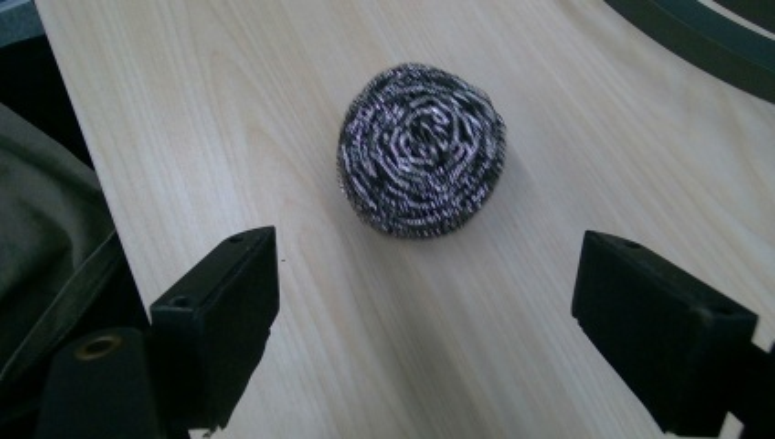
### the scourer broader than 4 in
No.

### How far back from the lens is the scourer? Give it in inches.
5.0

